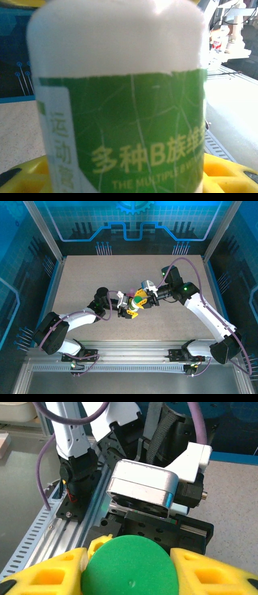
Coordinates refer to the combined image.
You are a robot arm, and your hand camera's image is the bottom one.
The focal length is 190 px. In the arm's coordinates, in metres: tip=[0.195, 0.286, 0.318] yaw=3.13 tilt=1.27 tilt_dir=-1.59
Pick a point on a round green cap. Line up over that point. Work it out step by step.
Round green cap: pixel (126, 574)
Where the gripper would land: (130, 559)
Gap right in the picture ≈ -0.002 m
Gap up in the picture ≈ -0.014 m
Picture right, in the arm's axes = (cos(yaw), sin(yaw)) = (cos(3.13), sin(3.13)) = (-1.000, 0.012)
Picture up, in the arm's axes = (-sin(yaw), cos(yaw)) = (-0.012, -1.000)
Move = gap right × picture right + gap up × picture up = -0.002 × (-1.000, 0.012) + (-0.014) × (-0.012, -1.000) = (0.002, 0.014) m
Target = tip + move = (0.195, 0.286) + (0.002, 0.014) = (0.197, 0.300) m
Length of the move = √(0.002² + 0.014²) = 0.014 m
Lined up before the move (within 0.02 m)? 0.014 < 0.02, so yes
